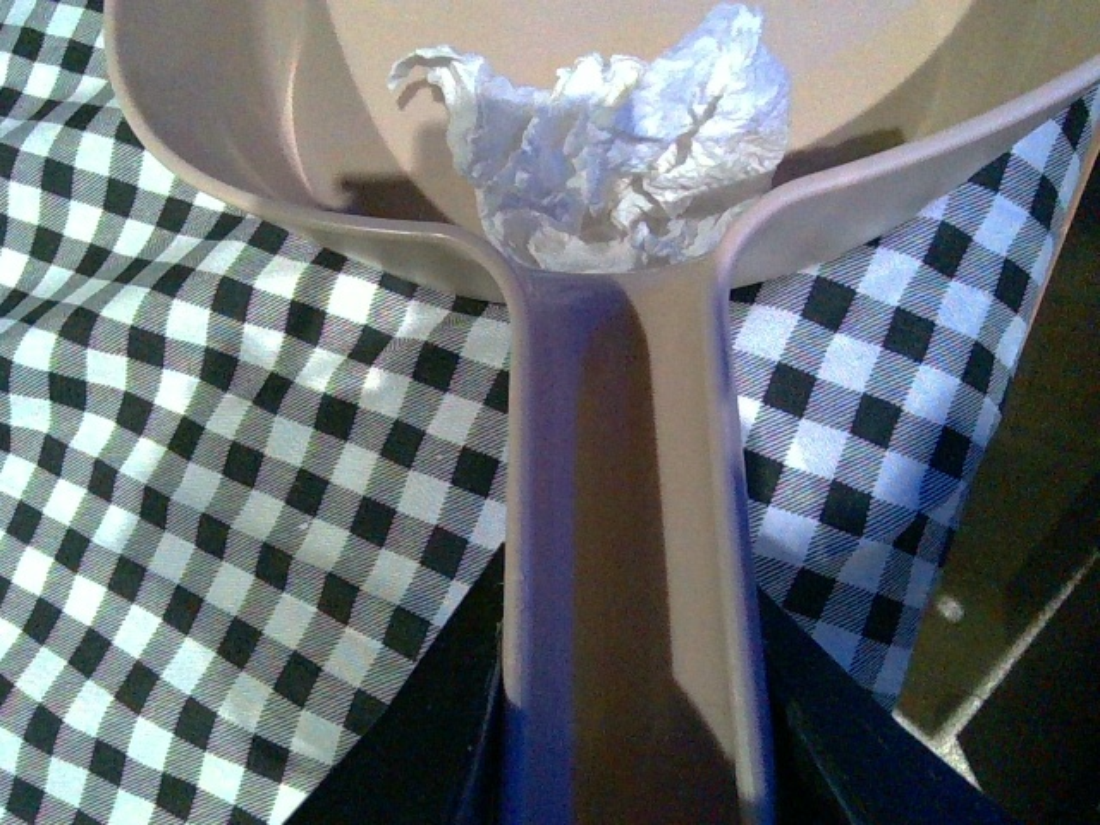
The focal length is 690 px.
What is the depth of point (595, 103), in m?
0.151
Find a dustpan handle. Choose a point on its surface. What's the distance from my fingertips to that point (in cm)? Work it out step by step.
Where the fingertips would meet: pixel (608, 566), depth ~ 10.2 cm
Dustpan handle: pixel (636, 708), depth ~ 8.1 cm
Ahead = object depth - fingertip depth = 8.1 - 10.2 = -2.1 cm
Right of the fingertips ~ 0.2 cm
Down from the fingertips ~ 1.3 cm
Distance = sqrt(ahead**2 + right**2 + down**2) = sqrt((-2.1)**2 + 0.2**2 + 1.3**2) = 2.5 cm
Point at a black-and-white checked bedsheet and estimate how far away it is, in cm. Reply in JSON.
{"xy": [253, 425], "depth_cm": 17.7}
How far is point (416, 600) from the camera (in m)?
0.160
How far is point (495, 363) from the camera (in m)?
0.164
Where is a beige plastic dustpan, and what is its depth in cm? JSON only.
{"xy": [262, 98], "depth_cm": 17.2}
